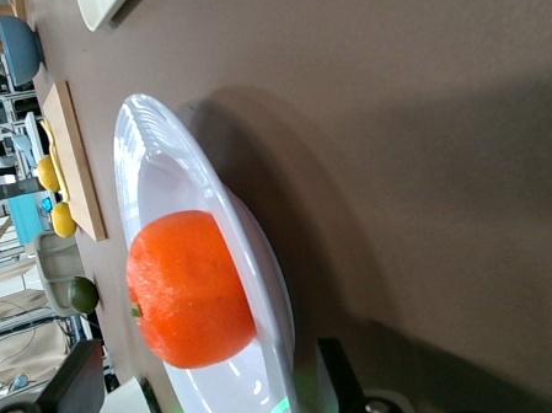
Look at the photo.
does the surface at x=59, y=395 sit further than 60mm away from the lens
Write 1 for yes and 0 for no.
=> 1
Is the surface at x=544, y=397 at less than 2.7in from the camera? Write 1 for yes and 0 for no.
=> 0
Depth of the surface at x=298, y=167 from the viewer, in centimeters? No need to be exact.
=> 18cm
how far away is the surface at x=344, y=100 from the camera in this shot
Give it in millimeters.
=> 149mm
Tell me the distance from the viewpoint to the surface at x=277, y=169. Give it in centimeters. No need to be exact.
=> 20cm
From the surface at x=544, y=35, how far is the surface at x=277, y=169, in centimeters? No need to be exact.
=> 12cm
